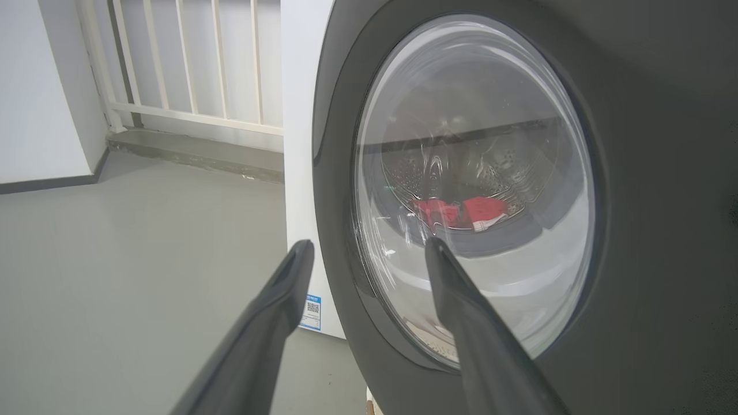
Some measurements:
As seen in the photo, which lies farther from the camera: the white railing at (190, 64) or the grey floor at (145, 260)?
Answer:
I think the white railing.
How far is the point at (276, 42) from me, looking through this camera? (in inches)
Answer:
The camera is 43 in from the point at (276, 42).
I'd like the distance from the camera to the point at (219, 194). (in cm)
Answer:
The camera is 123 cm from the point at (219, 194).
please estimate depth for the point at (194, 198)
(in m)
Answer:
1.18 m.
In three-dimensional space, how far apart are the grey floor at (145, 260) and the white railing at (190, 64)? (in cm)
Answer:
Estimated: 94 cm.
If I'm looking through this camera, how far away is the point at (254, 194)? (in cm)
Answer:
Depth: 126 cm.
